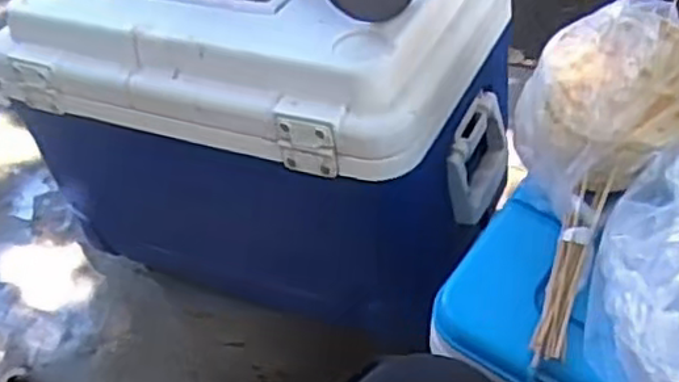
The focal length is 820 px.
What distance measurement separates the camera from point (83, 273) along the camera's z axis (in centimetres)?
131.6

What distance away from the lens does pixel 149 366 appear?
114.7 centimetres

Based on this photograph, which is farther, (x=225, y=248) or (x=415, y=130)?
(x=225, y=248)

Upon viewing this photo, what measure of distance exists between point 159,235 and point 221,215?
9.0cm

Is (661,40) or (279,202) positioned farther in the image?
(279,202)

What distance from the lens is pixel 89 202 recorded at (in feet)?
3.179

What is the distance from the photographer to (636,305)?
47.5cm

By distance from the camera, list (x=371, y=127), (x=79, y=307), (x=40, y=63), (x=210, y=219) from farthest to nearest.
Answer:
(x=79, y=307) > (x=210, y=219) > (x=40, y=63) > (x=371, y=127)

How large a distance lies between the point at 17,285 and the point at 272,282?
2.016 ft

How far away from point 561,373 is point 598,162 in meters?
0.155

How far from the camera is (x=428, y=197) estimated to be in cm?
82.4

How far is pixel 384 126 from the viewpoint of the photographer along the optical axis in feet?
2.195

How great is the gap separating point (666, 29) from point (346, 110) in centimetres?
26.1

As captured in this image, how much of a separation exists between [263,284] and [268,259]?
0.096 ft

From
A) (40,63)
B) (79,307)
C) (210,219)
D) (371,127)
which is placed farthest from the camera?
(79,307)

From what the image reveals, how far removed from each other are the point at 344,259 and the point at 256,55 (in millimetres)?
260

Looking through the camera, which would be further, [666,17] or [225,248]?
[225,248]

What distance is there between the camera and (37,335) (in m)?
1.248

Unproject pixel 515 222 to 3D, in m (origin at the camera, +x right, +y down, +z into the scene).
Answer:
(0.134, 0.024, 0.617)

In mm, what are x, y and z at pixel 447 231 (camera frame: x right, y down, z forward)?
(111, 41, 838)

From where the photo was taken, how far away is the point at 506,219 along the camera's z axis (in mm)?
621

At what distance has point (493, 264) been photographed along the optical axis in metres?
0.600

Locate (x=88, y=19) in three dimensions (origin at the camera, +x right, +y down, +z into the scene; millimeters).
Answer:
(-242, -167, 795)
